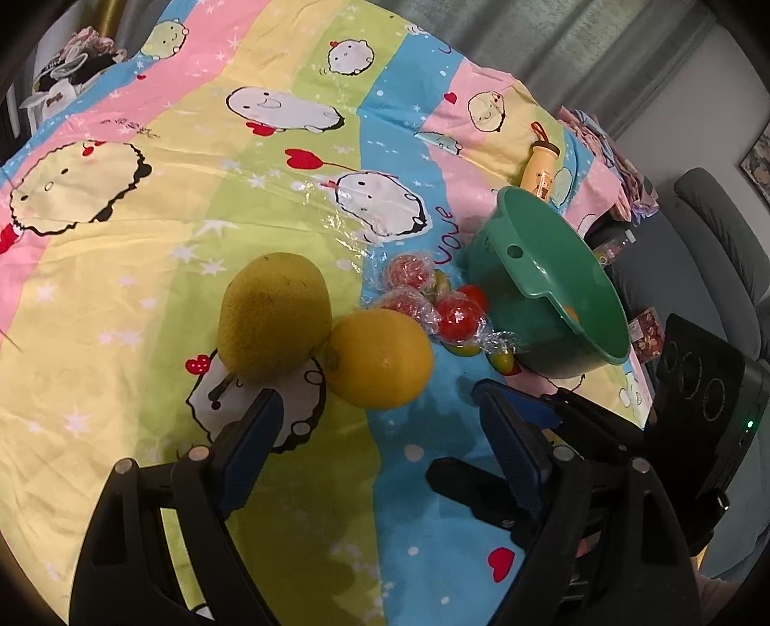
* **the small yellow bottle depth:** 19.3 inches
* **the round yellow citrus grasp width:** 2.2 inches
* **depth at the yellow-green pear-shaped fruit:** 4.5 inches
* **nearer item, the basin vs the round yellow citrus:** the round yellow citrus
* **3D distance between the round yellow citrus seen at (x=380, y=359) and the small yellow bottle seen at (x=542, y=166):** 23.0 inches
